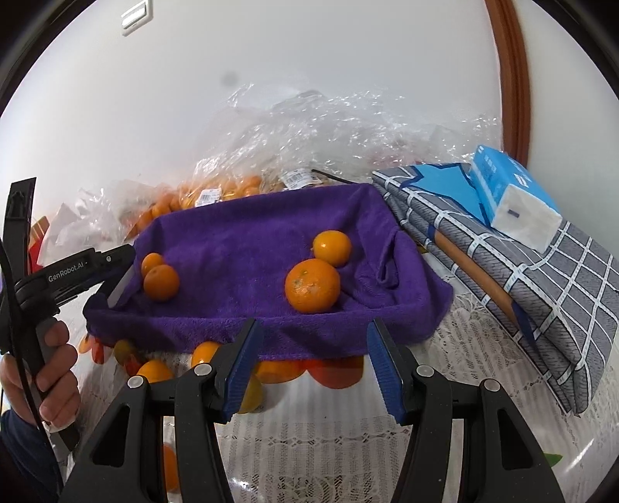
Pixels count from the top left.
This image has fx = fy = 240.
the purple cloth at (251, 240) camera range:
0.28 m
the surface at (200, 158) → the surface at (346, 426) length:
0.50 m
estimated depth of the crumpled plastic bags at (329, 128):
0.36 m
the surface at (346, 426) camera range:
0.11 m
distance from camera to the surface at (366, 427):
0.11 m
the surface at (512, 333) vs the surface at (490, 238) nearer:
The surface at (512, 333)
distance between the crumpled plastic bags at (329, 128) and the purple cloth at (251, 240):
0.24 m
camera proximity the surface at (200, 158) vs the surface at (140, 210):
The surface at (140, 210)
